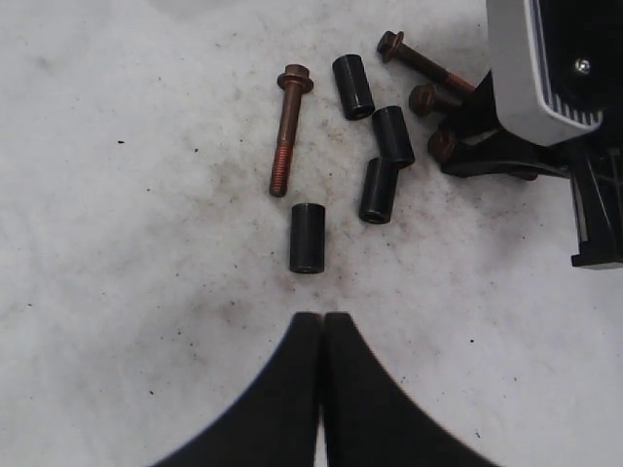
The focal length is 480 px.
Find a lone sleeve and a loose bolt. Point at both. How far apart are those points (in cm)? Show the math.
Lone sleeve: pixel (309, 238), depth: about 23.7 cm
Loose bolt: pixel (287, 131), depth: about 25.7 cm
Gap across the image: about 5.8 cm
Depth gap = 25.7 - 23.7 = 2.0 cm
Straight-line distance = sqrt(gap across the image^2 + depth gap^2) = sqrt(5.8^2 + 2.0^2) = 6.1 cm
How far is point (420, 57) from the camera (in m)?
0.297
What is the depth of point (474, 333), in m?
0.266
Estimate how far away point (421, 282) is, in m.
0.266
